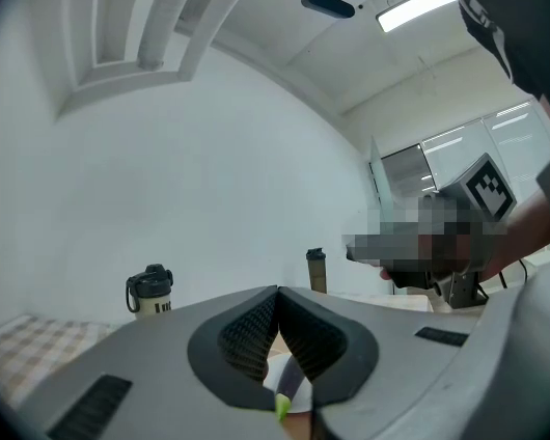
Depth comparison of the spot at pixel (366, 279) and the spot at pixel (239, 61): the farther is the spot at pixel (366, 279).
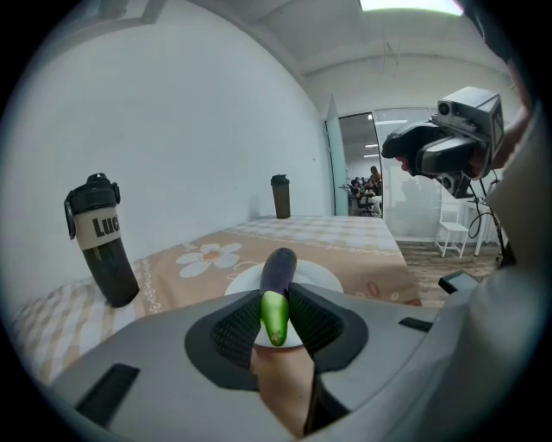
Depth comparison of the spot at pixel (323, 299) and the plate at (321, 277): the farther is the plate at (321, 277).
